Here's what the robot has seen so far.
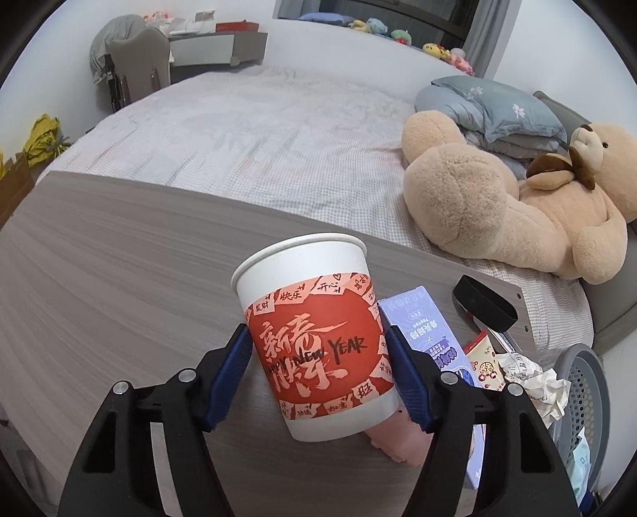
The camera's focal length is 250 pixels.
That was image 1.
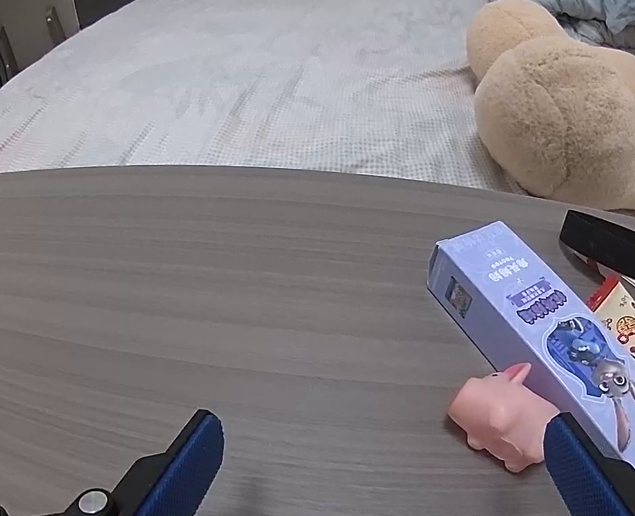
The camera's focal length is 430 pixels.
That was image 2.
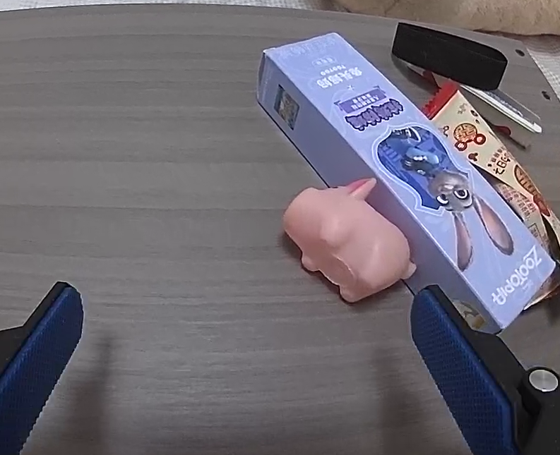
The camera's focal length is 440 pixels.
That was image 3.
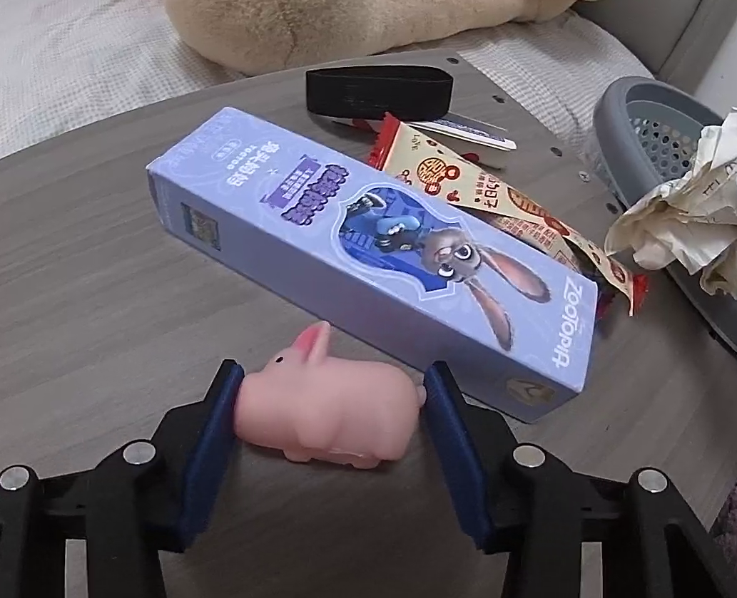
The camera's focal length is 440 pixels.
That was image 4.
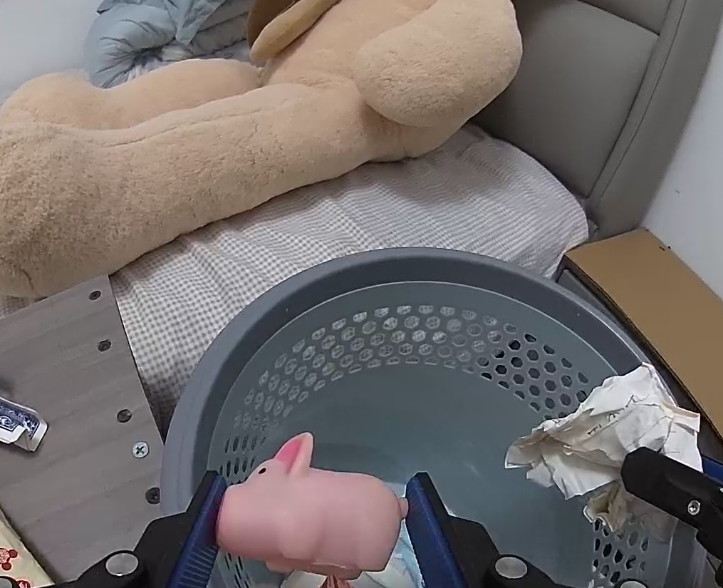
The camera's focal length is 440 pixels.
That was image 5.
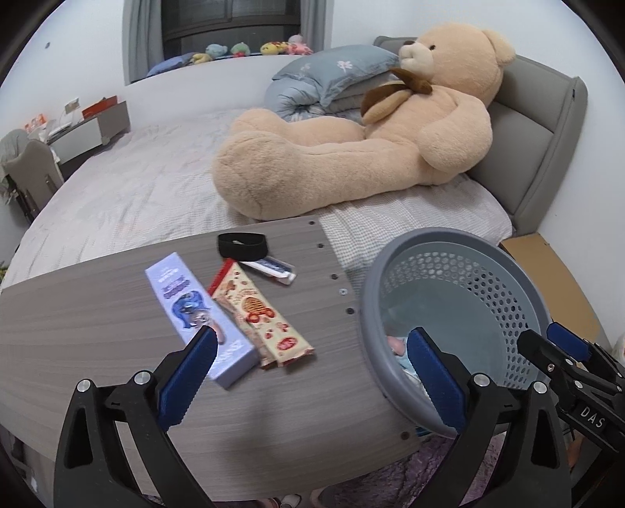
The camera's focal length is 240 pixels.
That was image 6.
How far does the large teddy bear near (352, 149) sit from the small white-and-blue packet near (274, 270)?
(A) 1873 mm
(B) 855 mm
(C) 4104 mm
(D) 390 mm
(D) 390 mm
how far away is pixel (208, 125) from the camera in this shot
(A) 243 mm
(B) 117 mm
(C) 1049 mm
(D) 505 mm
(C) 1049 mm
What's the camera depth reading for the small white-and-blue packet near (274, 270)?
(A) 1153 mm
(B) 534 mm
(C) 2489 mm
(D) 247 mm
(D) 247 mm
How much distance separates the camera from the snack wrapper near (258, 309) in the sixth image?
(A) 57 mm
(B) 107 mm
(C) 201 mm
(C) 201 mm
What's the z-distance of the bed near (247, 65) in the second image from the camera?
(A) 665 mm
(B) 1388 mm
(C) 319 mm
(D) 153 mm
(A) 665 mm
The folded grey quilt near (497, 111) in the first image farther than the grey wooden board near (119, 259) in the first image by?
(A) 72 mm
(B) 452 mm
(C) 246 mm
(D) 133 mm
(B) 452 mm
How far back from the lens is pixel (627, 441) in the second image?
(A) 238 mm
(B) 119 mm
(B) 119 mm
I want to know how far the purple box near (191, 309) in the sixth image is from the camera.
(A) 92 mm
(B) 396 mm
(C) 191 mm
(C) 191 mm
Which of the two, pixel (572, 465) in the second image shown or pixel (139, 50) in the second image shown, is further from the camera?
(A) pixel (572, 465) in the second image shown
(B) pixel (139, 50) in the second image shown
(B) pixel (139, 50) in the second image shown
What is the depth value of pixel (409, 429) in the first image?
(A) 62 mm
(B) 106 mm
(B) 106 mm
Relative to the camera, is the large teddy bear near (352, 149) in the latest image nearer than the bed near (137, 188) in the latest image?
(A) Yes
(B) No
(A) Yes
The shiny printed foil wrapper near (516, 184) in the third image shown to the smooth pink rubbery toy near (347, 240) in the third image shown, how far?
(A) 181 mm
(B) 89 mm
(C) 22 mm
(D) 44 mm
(B) 89 mm
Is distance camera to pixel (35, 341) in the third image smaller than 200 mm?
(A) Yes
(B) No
(A) Yes
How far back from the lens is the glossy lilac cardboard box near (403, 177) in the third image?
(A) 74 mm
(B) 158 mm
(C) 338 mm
(B) 158 mm
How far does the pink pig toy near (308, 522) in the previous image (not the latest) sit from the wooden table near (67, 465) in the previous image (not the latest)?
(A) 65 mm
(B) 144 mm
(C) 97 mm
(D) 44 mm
(B) 144 mm
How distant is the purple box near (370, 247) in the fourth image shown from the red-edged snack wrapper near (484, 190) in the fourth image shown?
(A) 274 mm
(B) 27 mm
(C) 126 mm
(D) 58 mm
(D) 58 mm
